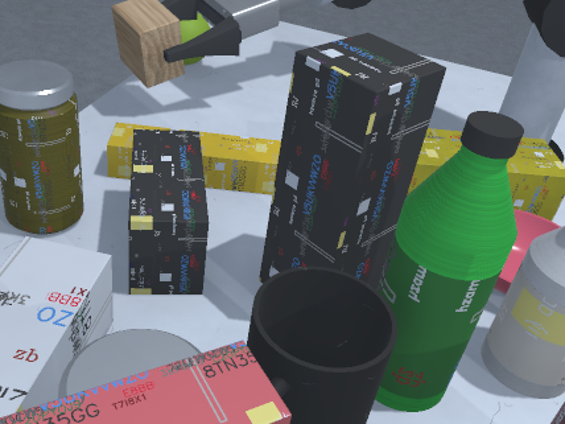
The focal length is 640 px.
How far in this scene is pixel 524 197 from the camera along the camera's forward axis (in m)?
0.61

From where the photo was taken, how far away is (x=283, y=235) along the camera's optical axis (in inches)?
19.05

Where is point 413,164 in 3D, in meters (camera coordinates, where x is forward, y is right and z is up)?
(0.463, 0.094, 0.034)

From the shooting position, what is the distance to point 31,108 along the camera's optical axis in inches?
18.24

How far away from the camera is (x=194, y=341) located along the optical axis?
1.523 feet

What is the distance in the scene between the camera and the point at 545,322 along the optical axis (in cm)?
43.3

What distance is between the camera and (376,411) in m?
0.44

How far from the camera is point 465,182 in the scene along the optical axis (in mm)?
355

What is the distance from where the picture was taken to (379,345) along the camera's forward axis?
0.38m

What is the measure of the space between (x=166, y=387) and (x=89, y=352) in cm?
10.1

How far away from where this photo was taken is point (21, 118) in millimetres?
464

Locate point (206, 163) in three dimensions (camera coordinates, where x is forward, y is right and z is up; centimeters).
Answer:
(60.9, -7.3, 4.7)

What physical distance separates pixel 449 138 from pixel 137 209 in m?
0.32

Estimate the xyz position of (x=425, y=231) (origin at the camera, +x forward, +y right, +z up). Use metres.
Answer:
(0.365, 0.081, -0.011)
